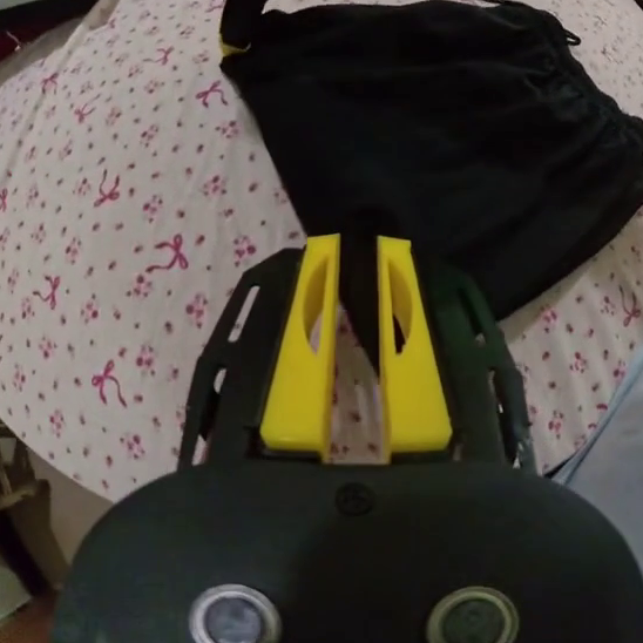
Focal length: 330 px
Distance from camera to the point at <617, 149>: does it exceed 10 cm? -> Yep
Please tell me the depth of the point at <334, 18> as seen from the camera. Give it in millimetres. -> 225
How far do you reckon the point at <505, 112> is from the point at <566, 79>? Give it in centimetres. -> 12.2
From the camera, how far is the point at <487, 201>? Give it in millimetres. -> 220
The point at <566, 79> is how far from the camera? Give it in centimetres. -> 22.1
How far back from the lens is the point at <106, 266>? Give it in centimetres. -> 24.3
